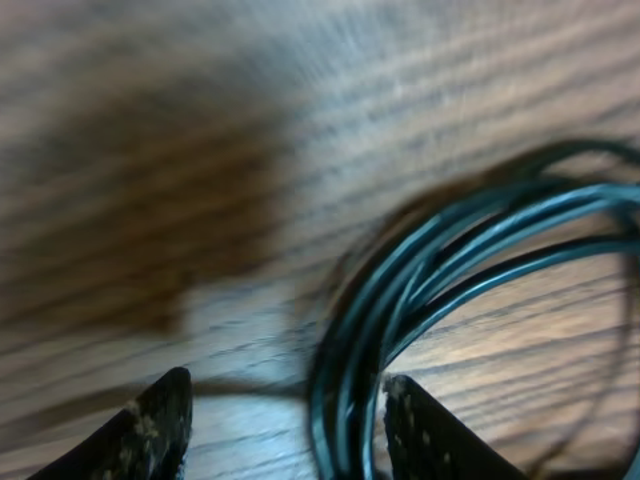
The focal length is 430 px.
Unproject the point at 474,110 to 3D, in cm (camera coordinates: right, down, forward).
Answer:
(3.7, -3.1, 10.6)

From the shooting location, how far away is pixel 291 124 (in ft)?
0.323

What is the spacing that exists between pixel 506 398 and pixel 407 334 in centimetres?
4.2

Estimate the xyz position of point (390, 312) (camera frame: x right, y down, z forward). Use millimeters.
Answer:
(18, 19, 113)

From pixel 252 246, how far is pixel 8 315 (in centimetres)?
5.9

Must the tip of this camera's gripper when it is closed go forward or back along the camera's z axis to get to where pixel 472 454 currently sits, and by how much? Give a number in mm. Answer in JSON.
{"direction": "back", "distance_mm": 33}

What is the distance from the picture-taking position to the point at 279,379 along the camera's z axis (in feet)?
0.377

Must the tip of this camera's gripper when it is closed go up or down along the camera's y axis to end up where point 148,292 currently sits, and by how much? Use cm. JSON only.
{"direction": "up", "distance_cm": 2.1}

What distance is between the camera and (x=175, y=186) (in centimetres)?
9.7

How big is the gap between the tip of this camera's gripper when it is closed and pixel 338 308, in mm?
26

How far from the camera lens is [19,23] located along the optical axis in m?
0.083

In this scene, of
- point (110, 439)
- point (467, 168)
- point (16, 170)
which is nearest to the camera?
point (110, 439)

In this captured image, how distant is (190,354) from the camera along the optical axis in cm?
10.8

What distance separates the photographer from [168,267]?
0.331 feet

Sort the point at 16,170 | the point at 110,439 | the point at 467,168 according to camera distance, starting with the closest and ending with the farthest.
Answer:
the point at 110,439, the point at 16,170, the point at 467,168

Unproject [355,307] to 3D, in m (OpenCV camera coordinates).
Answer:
(0.009, 0.017, 0.113)

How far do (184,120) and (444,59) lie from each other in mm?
61

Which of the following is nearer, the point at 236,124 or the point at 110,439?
the point at 110,439

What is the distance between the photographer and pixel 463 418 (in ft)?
0.428

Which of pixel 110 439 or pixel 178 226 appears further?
pixel 178 226

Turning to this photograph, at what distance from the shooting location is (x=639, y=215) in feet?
0.406

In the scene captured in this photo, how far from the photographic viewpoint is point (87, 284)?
0.098 meters

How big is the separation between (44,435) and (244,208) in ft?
0.255

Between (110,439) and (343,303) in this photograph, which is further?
(343,303)

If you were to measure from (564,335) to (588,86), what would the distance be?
0.226 feet

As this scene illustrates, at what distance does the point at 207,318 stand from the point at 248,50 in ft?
0.207

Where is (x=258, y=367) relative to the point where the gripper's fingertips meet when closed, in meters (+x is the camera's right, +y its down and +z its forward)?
(-0.010, -0.001, 0.018)
